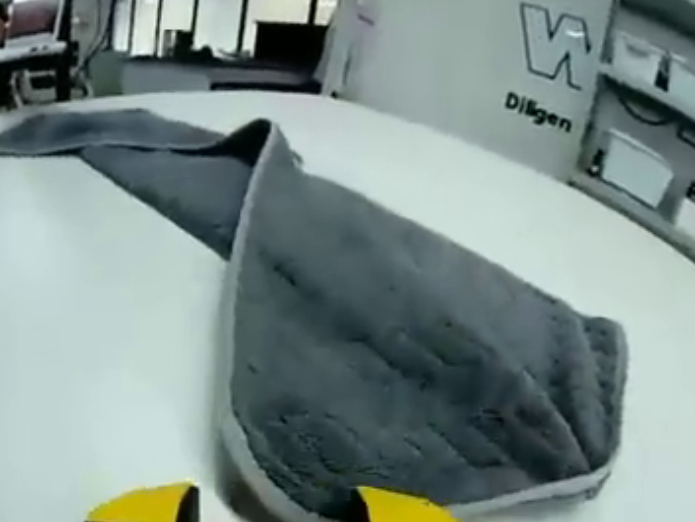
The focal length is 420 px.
Input: Give me the range from the camera to the spot at pixel (x=503, y=26). Use cm. No need to be exact. Tell me briefly.
Output: 226 cm, roughly.
Input: Give the depth of the counter at (x=4, y=383) relative to the camera. Use cm. No need to be exact. Tell me briefly.
Output: About 12 cm.
Input: Is the spot at pixel (x=36, y=314) nearer to the point the photo was taken from than the spot at pixel (x=280, y=225)?
Output: Yes.
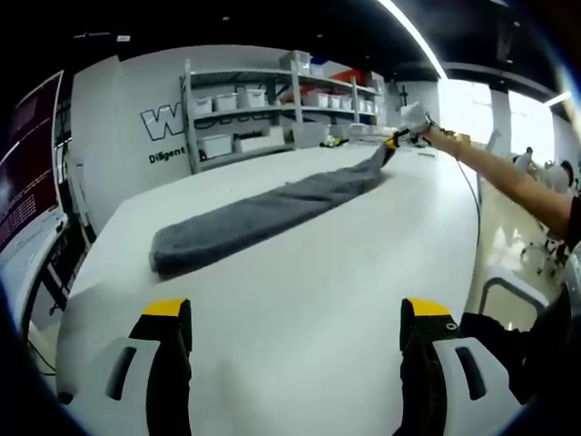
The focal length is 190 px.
Input: Give me the range from the camera to the white table at (x=300, y=309). Use cm. No need to be exact. Tell me briefly.
Output: 17 cm, roughly.
Input: Give the depth of the spot at pixel (x=264, y=266) relative to the camera. Use cm. No need to be exact. Tell me briefly.
Output: About 24 cm.
Input: Is the spot at pixel (x=332, y=268) nearer to the point the photo was taken from than the spot at pixel (x=314, y=78)?
Output: Yes.
